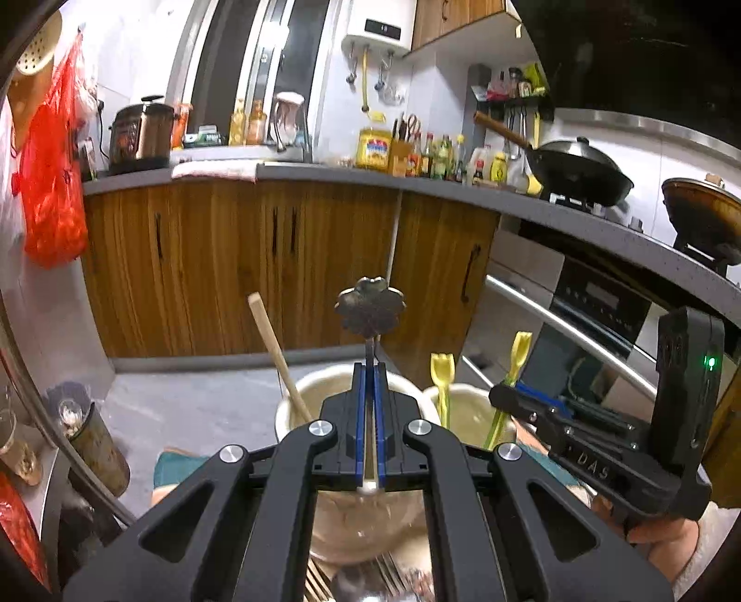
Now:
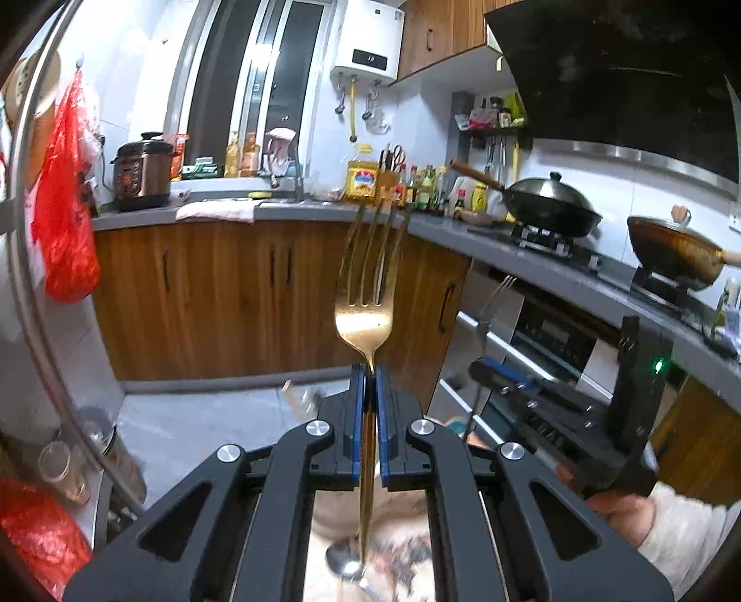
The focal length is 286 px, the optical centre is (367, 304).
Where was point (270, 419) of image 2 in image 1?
[270, 403]
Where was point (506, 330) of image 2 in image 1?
[544, 295]
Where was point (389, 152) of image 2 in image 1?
[403, 121]
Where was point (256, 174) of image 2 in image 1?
[262, 143]
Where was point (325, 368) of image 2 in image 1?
[331, 347]
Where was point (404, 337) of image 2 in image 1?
[419, 310]
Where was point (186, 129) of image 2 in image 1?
[190, 99]
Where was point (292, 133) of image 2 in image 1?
[300, 98]
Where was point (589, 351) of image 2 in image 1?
[642, 319]
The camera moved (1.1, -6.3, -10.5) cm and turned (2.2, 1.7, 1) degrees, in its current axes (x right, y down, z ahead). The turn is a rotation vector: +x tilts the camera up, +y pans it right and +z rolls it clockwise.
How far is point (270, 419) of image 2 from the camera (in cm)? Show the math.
Same point in image 1: (270, 403)
Lens distortion: too large to triangulate
Estimated depth: about 104.9 cm
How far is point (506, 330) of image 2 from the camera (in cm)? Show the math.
Same point in image 1: (544, 295)
Lens distortion: too large to triangulate
Estimated depth: about 59.9 cm
